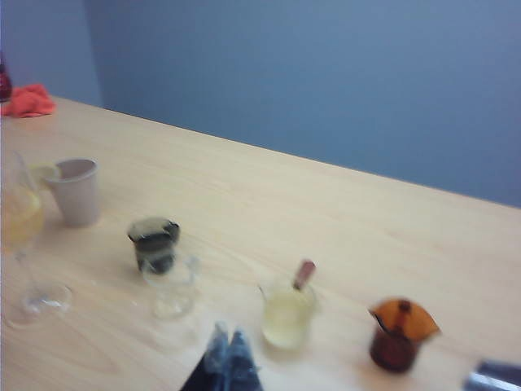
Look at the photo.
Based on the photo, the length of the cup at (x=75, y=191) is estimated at 4 inches.
